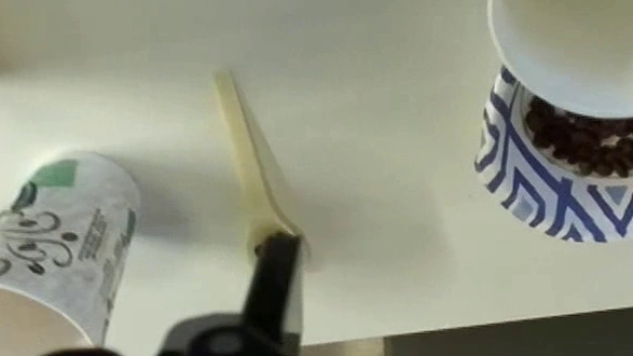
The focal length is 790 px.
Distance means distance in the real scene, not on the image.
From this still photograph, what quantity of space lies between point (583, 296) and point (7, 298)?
32.4 centimetres

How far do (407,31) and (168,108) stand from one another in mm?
133

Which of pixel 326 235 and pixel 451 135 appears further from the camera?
pixel 326 235

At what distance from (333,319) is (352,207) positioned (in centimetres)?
9.7

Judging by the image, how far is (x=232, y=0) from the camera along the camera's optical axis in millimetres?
378

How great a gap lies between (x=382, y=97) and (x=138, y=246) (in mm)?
187

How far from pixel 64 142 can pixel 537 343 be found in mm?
461

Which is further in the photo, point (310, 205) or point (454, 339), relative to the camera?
point (454, 339)

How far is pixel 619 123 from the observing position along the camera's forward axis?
1.270 feet

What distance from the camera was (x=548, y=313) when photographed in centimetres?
48.6

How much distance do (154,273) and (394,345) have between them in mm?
316

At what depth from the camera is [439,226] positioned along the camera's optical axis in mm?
452

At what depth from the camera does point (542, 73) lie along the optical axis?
0.857 feet

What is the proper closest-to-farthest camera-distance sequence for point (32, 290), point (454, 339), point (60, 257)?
point (32, 290), point (60, 257), point (454, 339)

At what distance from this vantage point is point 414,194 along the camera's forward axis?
1.441 feet

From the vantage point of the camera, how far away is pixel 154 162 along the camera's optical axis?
1.465 ft

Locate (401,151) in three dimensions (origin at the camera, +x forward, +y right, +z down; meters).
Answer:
(0.421, 0.046, -0.014)

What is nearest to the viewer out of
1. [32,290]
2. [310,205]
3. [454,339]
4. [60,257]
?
[32,290]

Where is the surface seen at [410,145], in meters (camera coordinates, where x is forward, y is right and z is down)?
(0.419, 0.050, -0.018)

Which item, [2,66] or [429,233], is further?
[429,233]

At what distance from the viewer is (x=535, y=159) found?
0.401 meters

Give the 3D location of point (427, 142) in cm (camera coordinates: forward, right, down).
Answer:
(41.6, 5.9, -1.9)

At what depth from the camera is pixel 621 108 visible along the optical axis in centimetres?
26.3
